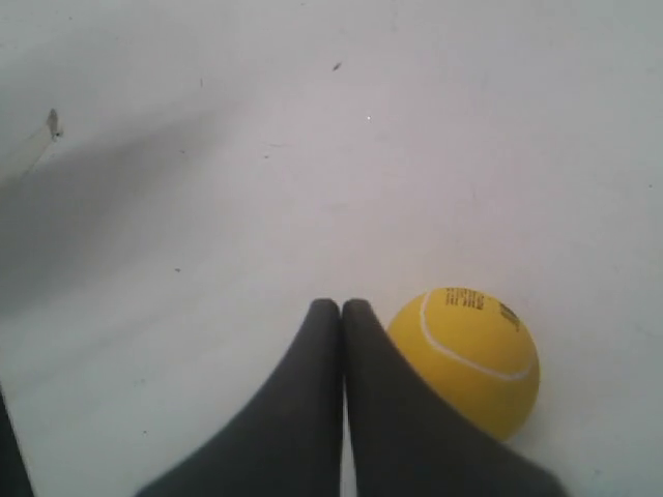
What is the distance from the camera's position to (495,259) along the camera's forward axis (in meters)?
0.245

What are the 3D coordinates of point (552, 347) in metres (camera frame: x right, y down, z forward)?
(0.100, 0.054, 0.232)

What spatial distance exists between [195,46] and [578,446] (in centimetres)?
27.3

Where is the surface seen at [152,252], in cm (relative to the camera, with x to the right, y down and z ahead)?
(-8.7, 1.2, 25.1)

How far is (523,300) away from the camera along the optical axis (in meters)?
0.238

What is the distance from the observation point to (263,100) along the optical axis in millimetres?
276

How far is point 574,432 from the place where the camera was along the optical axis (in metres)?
0.223

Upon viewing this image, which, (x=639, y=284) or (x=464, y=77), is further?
(x=464, y=77)

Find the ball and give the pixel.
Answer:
(466, 357)

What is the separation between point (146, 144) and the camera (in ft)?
0.878

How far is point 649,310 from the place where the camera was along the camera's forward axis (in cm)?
23.6

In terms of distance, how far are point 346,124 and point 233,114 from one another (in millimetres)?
61

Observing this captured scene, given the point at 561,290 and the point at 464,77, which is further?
the point at 464,77

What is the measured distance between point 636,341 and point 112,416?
0.781 feet

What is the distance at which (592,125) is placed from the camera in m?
0.264

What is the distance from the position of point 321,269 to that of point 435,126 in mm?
96

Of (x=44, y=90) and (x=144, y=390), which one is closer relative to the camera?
(x=144, y=390)

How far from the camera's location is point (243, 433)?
0.067 meters
